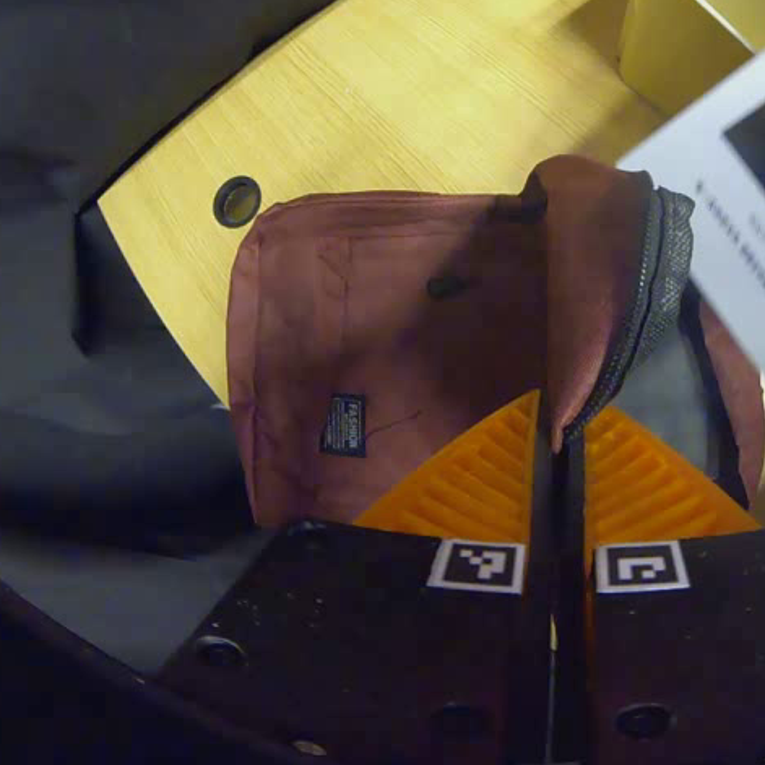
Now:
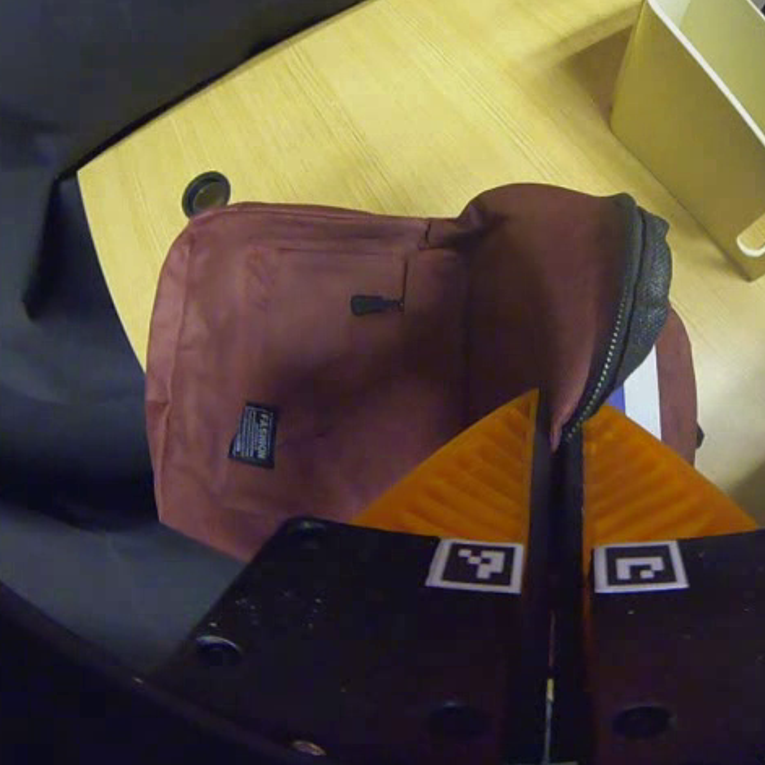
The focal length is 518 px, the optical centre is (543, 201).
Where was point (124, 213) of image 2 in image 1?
[155, 233]
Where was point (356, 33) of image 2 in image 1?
[355, 20]
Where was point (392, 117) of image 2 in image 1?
[409, 97]
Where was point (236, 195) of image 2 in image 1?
[268, 195]
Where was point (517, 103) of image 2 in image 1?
[527, 65]
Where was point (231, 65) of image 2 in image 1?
[235, 69]
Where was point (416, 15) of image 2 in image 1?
out of view
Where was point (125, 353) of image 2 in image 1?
[186, 371]
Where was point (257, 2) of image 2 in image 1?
[255, 3]
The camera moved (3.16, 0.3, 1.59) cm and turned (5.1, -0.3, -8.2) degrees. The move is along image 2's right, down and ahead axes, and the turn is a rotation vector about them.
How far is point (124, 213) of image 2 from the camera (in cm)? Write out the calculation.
Same point in image 1: (155, 233)
Lens distortion: too large to triangulate
Depth by eye ~ 39.2 cm
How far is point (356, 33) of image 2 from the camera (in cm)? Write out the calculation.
Same point in image 1: (355, 20)
Lens distortion: too large to triangulate
Depth by eye ~ 51.1 cm
